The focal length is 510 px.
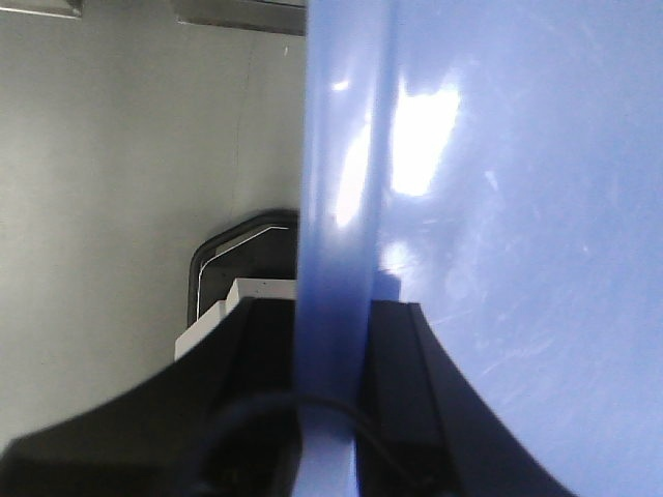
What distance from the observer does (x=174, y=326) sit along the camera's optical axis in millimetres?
1112

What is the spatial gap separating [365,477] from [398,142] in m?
0.081

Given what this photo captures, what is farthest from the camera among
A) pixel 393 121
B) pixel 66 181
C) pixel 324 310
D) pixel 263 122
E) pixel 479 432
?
pixel 263 122

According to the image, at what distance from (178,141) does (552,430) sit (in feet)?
2.779

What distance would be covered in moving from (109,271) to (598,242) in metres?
0.879

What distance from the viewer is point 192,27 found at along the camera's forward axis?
4.417 feet

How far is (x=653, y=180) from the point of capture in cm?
16.2

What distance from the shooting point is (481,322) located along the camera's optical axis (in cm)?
15.5

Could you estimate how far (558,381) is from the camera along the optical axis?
171 mm

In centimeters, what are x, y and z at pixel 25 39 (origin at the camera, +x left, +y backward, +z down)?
(66.3, -116.4, -42.1)

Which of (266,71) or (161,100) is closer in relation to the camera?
(161,100)

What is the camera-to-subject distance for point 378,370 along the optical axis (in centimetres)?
8.7

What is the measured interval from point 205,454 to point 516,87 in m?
0.110

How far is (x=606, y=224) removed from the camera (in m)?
0.159

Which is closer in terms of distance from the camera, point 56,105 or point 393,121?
point 393,121

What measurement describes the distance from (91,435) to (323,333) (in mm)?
48

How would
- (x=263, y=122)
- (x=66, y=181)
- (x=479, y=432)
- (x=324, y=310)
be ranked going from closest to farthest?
(x=479, y=432) → (x=324, y=310) → (x=66, y=181) → (x=263, y=122)

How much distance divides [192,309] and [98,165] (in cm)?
44.4

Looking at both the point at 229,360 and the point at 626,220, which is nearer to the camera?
the point at 229,360

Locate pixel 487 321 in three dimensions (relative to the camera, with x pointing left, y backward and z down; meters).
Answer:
(-0.051, -0.155, 0.029)

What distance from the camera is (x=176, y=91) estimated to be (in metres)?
0.968

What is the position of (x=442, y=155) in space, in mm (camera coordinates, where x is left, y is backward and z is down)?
(-32, -134, -18)

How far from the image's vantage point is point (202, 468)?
66 millimetres
